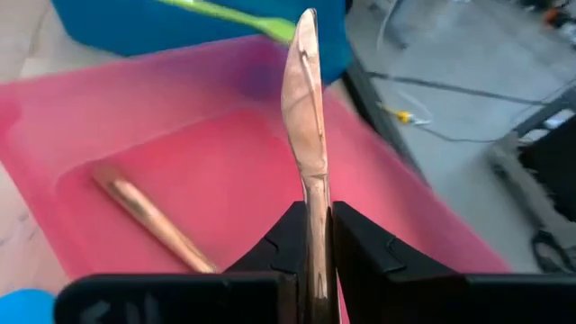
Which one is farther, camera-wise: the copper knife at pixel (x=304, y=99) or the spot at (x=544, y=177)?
spot at (x=544, y=177)
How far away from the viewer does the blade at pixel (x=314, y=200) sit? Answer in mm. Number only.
96
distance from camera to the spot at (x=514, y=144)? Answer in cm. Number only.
187.7
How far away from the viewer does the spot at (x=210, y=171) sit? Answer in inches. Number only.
8.6
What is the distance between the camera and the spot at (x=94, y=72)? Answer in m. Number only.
0.149
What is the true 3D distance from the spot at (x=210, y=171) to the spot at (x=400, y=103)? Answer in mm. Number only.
2036
